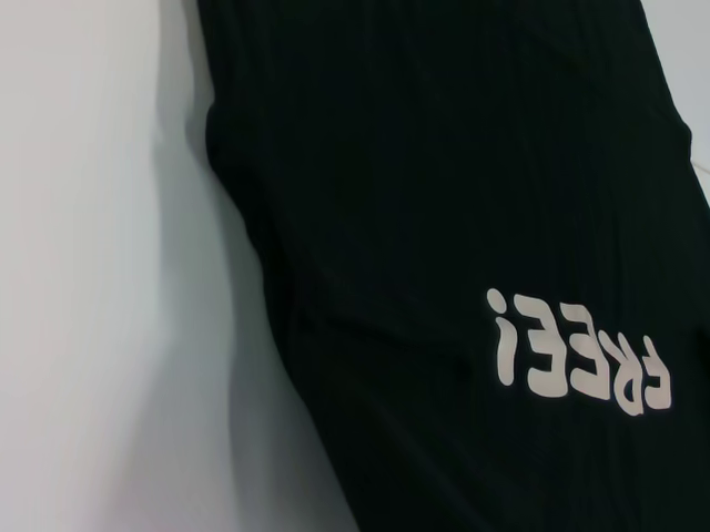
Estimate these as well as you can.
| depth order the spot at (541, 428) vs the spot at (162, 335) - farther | the spot at (541, 428) |
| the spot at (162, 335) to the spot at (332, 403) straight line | 65mm |
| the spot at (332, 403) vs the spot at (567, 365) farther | the spot at (567, 365) |
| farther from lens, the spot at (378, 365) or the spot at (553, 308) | the spot at (553, 308) |
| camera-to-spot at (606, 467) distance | 346mm |
